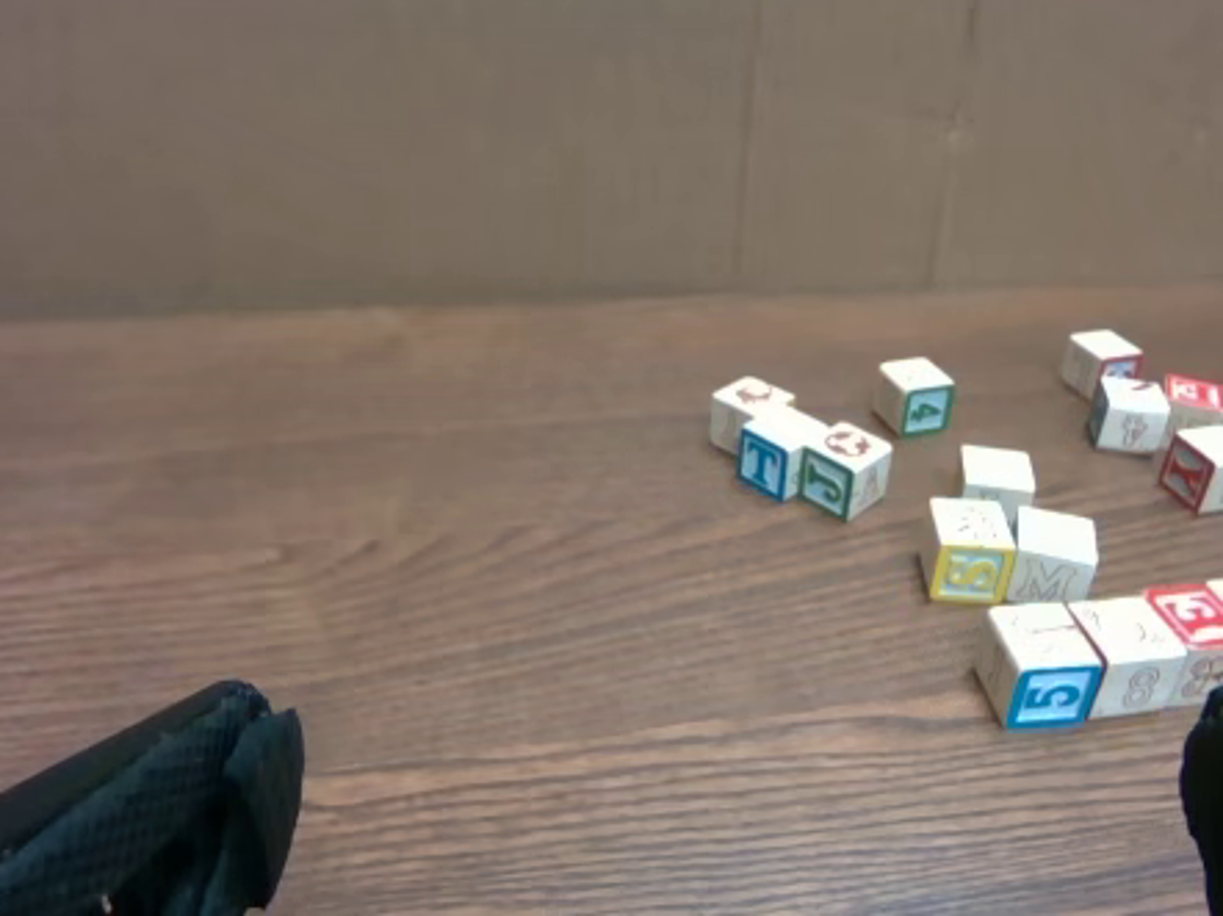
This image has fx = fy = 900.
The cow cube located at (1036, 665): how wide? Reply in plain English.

Approximately 4.1cm.

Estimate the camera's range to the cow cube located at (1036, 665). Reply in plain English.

Close to 29.9cm.

